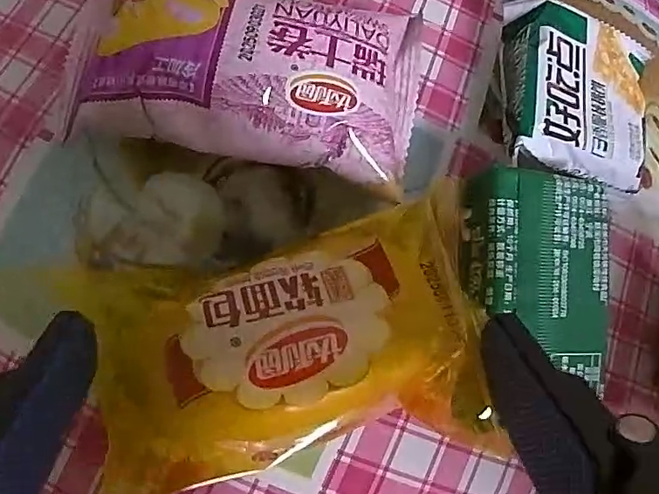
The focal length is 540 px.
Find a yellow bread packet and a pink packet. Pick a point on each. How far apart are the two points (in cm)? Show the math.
Yellow bread packet: at (234, 372), depth ≈ 11.0 cm
Pink packet: at (205, 68), depth ≈ 13.6 cm
Difference in the image plane ≈ 7.1 cm
Depth difference = 13.6 - 11.0 = 2.6 cm
Straight-line distance = √(difference in the image plane² + depth difference²) = √(7.1² + 2.6²) = 7.6 cm
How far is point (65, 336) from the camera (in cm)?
9.2
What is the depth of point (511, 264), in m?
0.14
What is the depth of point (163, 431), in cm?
10.9
